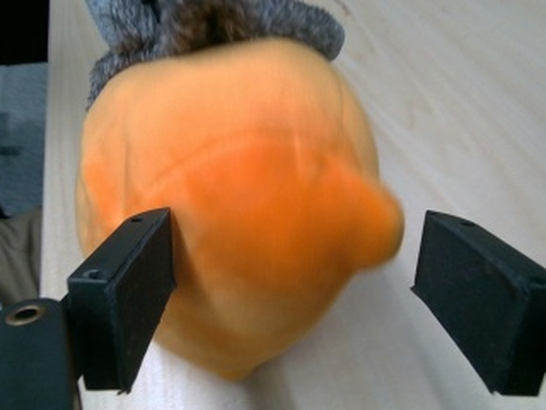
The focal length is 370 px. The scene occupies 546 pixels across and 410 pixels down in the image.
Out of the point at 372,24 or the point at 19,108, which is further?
the point at 19,108

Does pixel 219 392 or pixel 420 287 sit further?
pixel 219 392

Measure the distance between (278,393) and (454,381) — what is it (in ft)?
0.246

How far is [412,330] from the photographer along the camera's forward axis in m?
0.172

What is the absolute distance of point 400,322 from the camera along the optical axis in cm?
17.5

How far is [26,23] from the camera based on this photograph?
3.593 feet

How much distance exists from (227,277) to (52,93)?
10.34 inches

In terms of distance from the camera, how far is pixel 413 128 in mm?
247

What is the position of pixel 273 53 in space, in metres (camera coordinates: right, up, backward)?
(0.000, 0.051, -0.125)

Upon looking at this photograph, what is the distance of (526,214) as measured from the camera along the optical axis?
20.7cm

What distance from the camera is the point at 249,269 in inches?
4.25

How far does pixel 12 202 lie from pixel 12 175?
4.49 inches

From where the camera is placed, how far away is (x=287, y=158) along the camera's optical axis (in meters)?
0.108

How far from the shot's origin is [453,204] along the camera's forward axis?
212 mm

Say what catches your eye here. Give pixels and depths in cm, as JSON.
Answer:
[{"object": "orange plush toy", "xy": [229, 180], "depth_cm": 10.6}]

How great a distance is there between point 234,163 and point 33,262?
26.7cm

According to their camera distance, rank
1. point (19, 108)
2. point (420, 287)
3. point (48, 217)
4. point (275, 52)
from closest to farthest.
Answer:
1. point (420, 287)
2. point (275, 52)
3. point (48, 217)
4. point (19, 108)

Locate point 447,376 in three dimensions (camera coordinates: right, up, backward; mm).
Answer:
(75, -73, -161)
